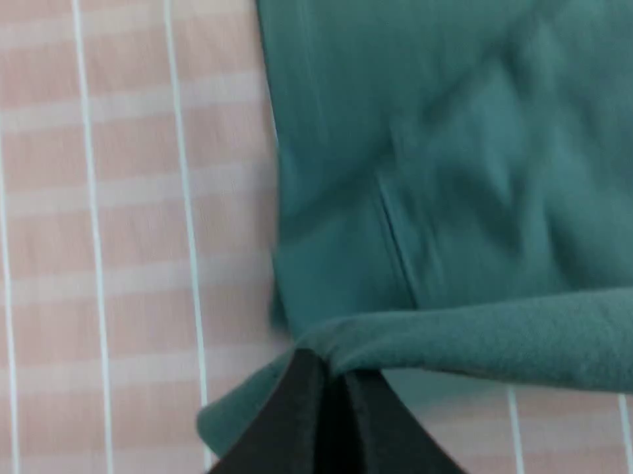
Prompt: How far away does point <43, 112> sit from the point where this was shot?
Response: 0.315 meters from the camera.

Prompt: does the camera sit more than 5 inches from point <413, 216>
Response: Yep

